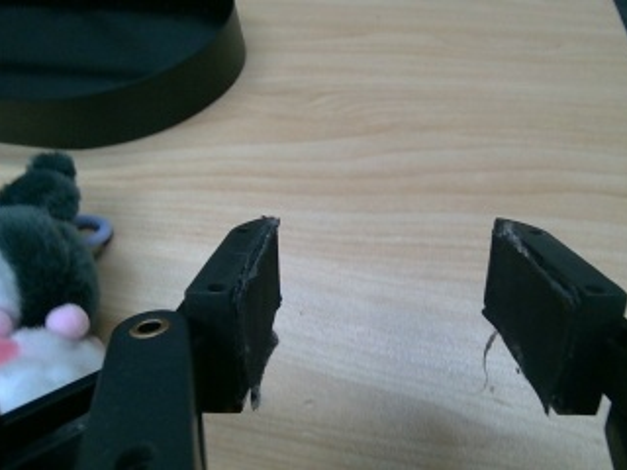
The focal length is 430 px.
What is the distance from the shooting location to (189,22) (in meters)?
0.299

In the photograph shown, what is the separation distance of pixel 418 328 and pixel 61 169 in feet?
0.482

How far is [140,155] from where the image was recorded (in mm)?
218

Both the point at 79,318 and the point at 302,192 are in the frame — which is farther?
the point at 302,192

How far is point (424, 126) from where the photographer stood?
20.9cm

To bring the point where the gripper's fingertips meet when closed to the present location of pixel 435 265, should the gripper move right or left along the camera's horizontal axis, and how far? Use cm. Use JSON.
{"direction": "right", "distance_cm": 2.9}

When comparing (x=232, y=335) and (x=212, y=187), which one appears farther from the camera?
(x=212, y=187)

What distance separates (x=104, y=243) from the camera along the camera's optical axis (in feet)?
0.608

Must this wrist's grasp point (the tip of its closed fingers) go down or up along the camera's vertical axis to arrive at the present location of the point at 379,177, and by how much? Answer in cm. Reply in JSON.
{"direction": "up", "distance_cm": 3.3}

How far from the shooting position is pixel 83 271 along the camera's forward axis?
0.140 meters

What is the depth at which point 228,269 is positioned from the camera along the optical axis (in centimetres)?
8.1

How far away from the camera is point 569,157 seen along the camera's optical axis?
0.186 m

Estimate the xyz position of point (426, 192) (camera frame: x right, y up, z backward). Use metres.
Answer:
(0.049, 0.018, -0.182)

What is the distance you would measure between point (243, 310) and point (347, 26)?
258 mm

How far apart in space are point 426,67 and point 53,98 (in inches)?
7.50

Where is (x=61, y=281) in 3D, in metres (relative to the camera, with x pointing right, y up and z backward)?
(-0.073, -0.013, -0.130)

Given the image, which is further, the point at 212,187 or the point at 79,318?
the point at 212,187

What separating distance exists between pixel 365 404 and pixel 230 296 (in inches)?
3.09

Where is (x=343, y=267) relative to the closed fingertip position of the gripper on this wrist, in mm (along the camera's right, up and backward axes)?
(-6, -6, -53)

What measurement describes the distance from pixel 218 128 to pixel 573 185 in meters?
0.172

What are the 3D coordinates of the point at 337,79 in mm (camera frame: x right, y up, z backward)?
(14, 89, -243)

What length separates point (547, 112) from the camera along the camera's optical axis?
206mm

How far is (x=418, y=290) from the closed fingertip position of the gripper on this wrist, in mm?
49

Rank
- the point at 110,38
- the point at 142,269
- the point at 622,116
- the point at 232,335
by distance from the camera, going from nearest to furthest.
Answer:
1. the point at 232,335
2. the point at 142,269
3. the point at 622,116
4. the point at 110,38

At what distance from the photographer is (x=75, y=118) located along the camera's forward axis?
0.212 metres

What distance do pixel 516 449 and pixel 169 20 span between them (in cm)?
32.2

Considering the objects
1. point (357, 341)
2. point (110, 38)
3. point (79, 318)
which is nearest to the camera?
point (79, 318)
